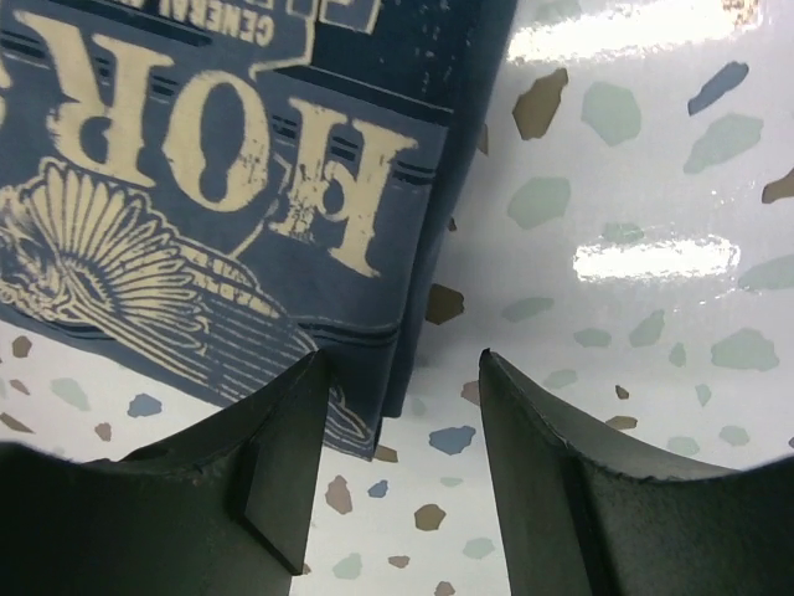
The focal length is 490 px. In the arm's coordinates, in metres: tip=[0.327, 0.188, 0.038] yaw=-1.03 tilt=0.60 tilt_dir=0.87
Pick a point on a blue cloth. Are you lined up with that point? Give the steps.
Blue cloth: pixel (227, 198)
Going straight down, the gripper lands at: (404, 360)
Gap right in the picture ≈ -0.051 m
Gap up in the picture ≈ 0.049 m
Picture right, in the arm's axes = (cos(yaw), sin(yaw)) = (cos(-1.03), sin(-1.03)) = (0.515, -0.857)
Picture up, in the arm's axes = (-sin(yaw), cos(yaw)) = (0.857, 0.515)
Move = gap right * picture right + gap up * picture up = -0.051 * (0.515, -0.857) + 0.049 * (0.857, 0.515) = (0.016, 0.069) m
Goal = tip + move = (0.327, 0.188) + (0.016, 0.069) = (0.343, 0.257) m
Length of the move = sqrt(0.016^2 + 0.069^2) = 0.071 m
Lined up (within 0.02 m)? 0.071 >= 0.02, so no
